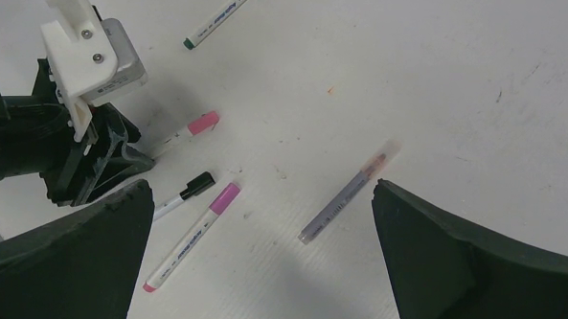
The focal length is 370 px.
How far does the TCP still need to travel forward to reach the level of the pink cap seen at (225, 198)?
approximately 9.9 cm

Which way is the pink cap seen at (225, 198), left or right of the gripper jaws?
left

